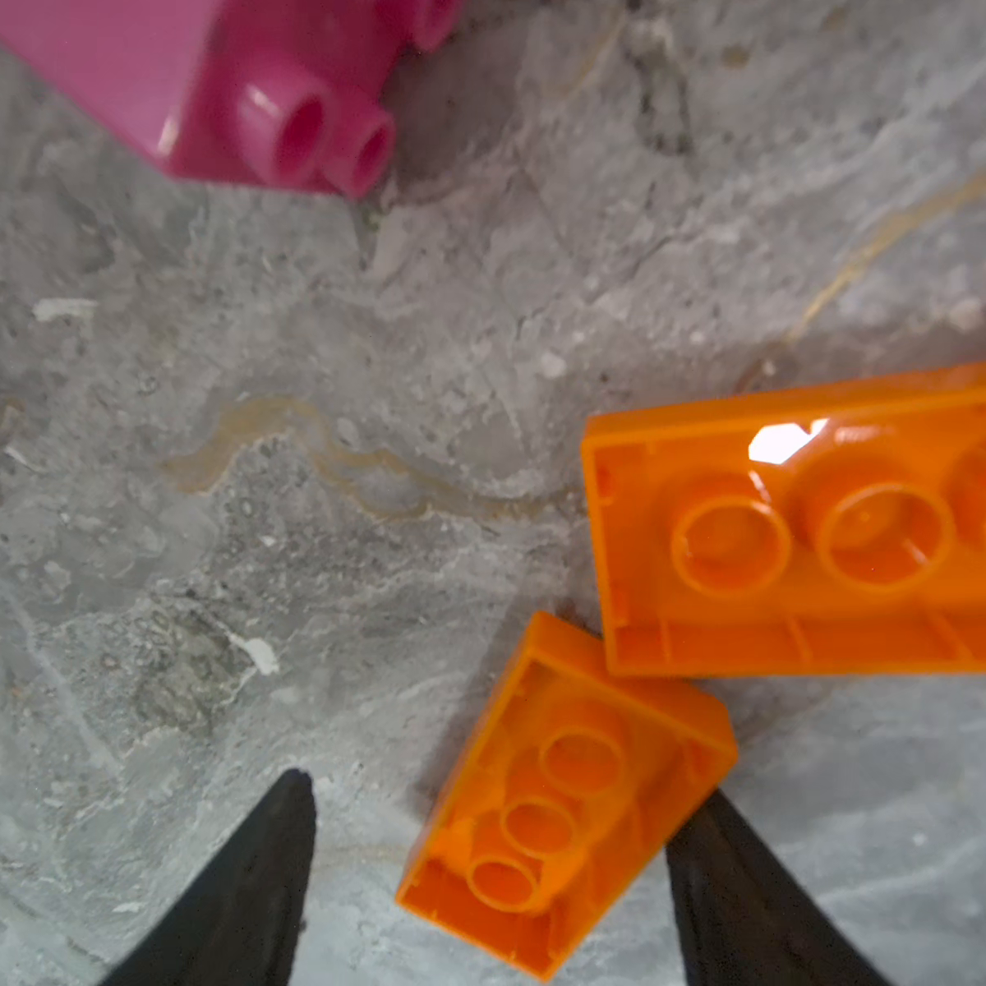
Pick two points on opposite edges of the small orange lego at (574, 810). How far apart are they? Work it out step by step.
Physical span ≈ 3.2 cm
Endpoints: (462, 751), (656, 854)
Apparent span = sqrt((656 - 462)^2 + (854 - 751)^2) = 220 px
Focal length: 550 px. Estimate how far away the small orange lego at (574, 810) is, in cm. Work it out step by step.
Depth = focal length * physical span / apparent span = 550 * 3.2 / 220 = 8.0 cm
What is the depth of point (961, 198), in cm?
5.9
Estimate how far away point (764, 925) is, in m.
0.06
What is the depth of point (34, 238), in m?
0.09
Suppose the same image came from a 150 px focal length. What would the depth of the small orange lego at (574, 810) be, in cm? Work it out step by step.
Depth = focal length * physical span / apparent span = 150 * 3.2 / 220 = 2.2 cm
